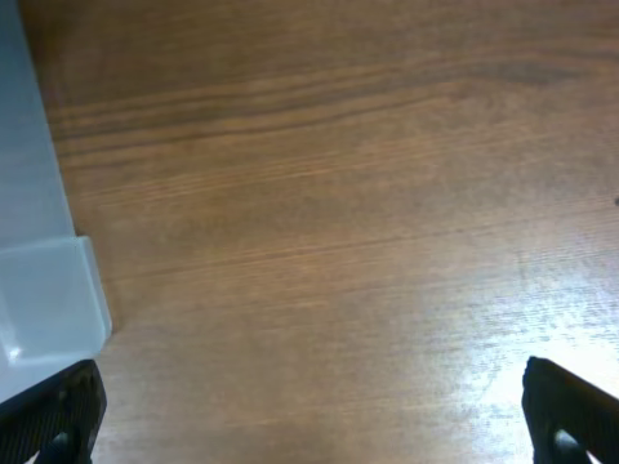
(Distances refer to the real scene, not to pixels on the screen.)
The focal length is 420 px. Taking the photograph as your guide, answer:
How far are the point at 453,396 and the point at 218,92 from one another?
22.9 centimetres

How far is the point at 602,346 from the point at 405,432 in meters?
0.129

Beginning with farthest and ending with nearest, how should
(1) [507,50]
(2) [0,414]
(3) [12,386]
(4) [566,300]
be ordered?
1. (3) [12,386]
2. (4) [566,300]
3. (1) [507,50]
4. (2) [0,414]

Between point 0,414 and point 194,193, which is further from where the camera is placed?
point 194,193

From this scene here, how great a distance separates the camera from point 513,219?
23.8cm

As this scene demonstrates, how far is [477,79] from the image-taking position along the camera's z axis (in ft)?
0.743

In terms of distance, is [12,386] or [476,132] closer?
[476,132]

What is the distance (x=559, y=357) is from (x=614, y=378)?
3.6cm

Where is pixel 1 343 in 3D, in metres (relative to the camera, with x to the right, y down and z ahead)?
(-0.198, 0.072, 0.264)

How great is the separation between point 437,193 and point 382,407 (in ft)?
0.446

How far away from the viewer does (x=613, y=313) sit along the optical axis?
245mm

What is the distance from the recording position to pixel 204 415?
26.7 centimetres

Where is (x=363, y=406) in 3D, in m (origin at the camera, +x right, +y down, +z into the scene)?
(0.033, 0.109, 0.262)

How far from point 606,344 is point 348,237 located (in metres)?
0.166

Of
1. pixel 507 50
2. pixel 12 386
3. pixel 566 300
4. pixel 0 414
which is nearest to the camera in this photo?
pixel 0 414

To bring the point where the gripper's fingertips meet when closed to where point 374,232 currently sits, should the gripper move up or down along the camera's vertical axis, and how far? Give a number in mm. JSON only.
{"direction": "up", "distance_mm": 34}

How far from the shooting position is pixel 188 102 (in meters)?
0.235

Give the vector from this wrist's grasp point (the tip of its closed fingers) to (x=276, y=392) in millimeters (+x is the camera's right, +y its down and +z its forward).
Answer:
(-19, 66, 168)

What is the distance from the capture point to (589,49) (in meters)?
0.222

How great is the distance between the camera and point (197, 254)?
250mm

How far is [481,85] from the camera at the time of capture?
22.7 cm

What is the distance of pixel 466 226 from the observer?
0.240m

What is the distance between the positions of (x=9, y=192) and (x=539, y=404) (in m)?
0.285

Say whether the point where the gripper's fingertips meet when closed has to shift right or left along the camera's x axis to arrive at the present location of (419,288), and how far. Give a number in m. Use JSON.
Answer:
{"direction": "right", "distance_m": 0.066}

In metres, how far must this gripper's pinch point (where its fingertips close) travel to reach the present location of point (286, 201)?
0.156

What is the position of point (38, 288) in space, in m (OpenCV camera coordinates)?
(-0.169, 0.035, 0.257)
